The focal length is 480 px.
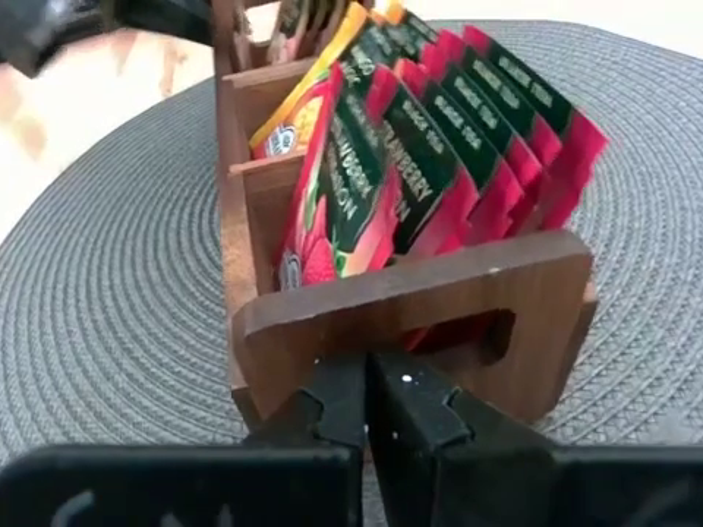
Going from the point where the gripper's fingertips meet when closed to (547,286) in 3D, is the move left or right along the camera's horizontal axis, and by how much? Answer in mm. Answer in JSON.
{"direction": "right", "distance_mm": 37}

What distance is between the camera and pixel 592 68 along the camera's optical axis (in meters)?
0.262

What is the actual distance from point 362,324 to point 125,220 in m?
0.185

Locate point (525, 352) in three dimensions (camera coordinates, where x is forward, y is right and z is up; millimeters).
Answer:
(111, 39, -20)

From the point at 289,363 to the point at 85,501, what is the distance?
59 mm

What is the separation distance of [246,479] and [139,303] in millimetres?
170

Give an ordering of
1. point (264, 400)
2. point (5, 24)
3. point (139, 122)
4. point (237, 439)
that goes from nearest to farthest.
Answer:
point (264, 400) < point (237, 439) < point (5, 24) < point (139, 122)

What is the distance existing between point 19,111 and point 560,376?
0.446 meters

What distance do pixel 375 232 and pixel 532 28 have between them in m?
0.262

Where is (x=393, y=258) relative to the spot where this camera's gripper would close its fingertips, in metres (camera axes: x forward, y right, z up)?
(0.000, 0.007, 0.021)

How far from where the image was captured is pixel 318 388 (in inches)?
3.00

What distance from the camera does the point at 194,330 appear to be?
173 mm

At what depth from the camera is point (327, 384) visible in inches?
3.08

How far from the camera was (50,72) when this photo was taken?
436 mm

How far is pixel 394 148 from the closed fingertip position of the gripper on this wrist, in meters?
0.052

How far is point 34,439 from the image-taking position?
15.1 cm

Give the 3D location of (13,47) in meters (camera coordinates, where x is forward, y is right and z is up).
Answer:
(0.222, -0.166, 0.106)

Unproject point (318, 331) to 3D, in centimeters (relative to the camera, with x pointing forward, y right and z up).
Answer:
(9.1, -0.6, -1.3)

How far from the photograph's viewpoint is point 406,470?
73 mm

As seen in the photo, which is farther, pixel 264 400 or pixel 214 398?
pixel 214 398

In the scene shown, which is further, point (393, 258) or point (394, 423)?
point (393, 258)

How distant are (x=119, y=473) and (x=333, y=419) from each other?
0.035m

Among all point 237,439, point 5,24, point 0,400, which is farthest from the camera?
point 5,24

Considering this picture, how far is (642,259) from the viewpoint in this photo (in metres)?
0.168

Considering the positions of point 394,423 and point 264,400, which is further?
point 264,400

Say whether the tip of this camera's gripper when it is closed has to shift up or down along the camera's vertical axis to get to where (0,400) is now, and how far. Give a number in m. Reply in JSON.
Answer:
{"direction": "down", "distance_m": 0.030}

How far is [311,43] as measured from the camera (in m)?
0.211
